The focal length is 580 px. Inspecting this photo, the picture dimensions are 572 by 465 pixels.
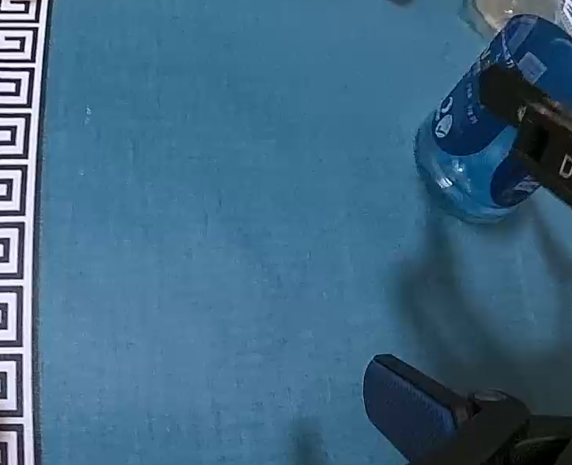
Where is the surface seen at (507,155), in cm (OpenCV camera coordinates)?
(9.8, -3.3, 24.1)

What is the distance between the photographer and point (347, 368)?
22.4 centimetres

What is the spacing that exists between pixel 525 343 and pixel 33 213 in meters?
0.23

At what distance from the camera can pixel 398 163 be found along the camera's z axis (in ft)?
0.92

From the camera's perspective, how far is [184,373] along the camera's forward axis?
0.655 feet

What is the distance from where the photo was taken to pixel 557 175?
0.16 meters

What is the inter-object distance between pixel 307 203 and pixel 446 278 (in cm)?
7.4

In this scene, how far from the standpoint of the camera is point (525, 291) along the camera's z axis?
0.28 meters

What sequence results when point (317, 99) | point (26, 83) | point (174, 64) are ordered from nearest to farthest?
point (26, 83) → point (174, 64) → point (317, 99)

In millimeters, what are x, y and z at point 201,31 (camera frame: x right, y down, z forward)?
(-39, -98, 271)

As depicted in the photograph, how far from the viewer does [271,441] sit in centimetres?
20.0

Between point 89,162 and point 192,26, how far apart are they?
0.10 meters

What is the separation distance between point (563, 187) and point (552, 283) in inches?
6.10

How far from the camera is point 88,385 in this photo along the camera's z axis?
185 millimetres

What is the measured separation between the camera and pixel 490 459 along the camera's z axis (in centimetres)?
8.2

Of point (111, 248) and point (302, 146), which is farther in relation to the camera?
point (302, 146)

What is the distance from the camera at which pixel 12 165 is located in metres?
0.21

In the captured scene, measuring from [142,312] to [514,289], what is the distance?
7.19 inches

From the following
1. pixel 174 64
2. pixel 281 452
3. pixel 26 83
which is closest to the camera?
pixel 281 452

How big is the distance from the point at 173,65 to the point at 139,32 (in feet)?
0.08

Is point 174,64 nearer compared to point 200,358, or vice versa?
point 200,358

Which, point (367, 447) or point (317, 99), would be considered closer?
point (367, 447)

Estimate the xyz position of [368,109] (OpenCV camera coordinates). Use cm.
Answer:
(4.3, -6.1, 28.9)
